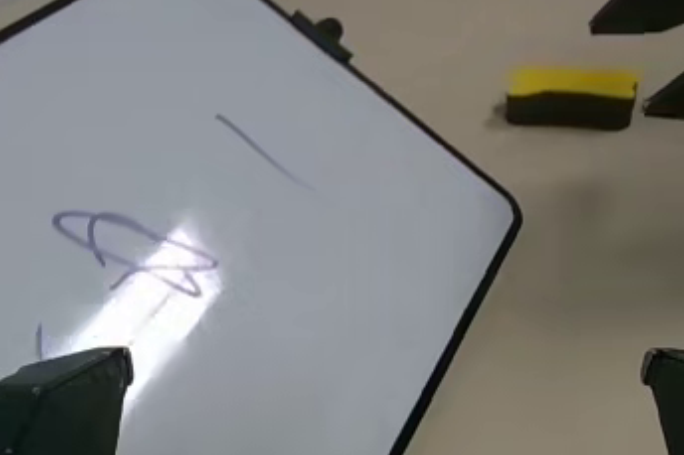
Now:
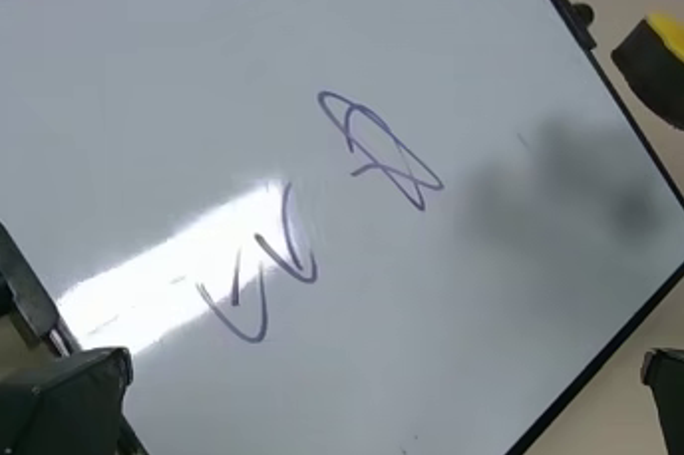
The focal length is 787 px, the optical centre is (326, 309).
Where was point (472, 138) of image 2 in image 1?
[240, 198]
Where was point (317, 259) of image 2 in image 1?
hidden
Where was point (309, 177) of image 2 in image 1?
[61, 309]
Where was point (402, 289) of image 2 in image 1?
[199, 386]
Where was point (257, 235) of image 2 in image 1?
hidden
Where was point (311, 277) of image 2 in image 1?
hidden
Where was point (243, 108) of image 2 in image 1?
out of view
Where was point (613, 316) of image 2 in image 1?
[442, 324]
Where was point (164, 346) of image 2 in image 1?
out of view
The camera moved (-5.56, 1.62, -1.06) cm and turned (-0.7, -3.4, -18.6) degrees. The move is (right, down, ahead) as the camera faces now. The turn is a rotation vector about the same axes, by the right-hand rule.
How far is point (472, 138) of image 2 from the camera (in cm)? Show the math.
Match in image 1: (240, 198)
Lens distortion: small
Corrected for the turn = (240, 198) rotated by (0.7, 3.4, 18.6) degrees = (327, 175)
Parallax in x = 327 - 472 = -145 px
Pixels from centre = 327 - 326 = 1 px
Depth = (focal length * move right - pixels from centre * move ahead) / parallax = (787 * (-5.56) - 1 * (-1.06)) / (-145) = (-4375.72 - (-1.06)) / (-145) = -4374.66 / (-145) = 30.2 cm
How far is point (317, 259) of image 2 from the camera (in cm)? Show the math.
Match in image 1: hidden, so can't triangulate
Depth: about 24.5 cm
